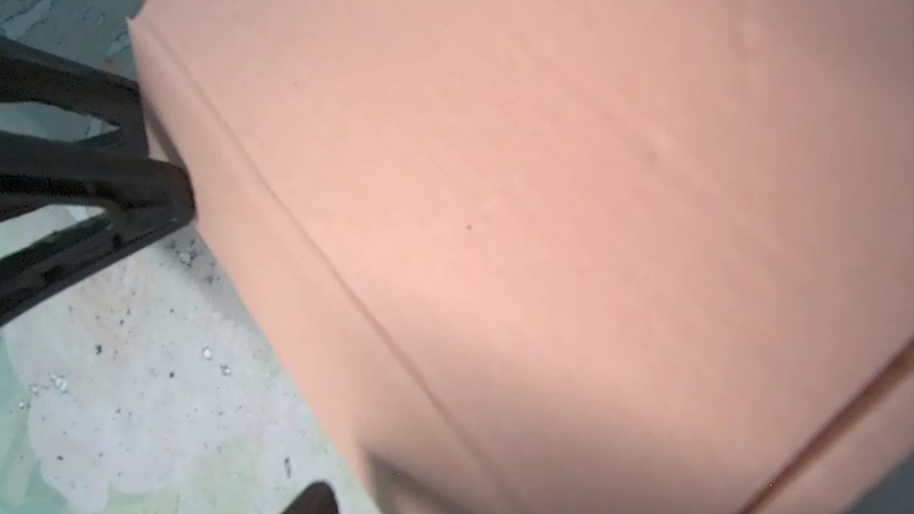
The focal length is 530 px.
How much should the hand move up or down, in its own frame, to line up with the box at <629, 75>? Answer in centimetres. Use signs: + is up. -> 6.9
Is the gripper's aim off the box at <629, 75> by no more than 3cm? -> nope
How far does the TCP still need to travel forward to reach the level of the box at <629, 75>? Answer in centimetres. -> 1.2
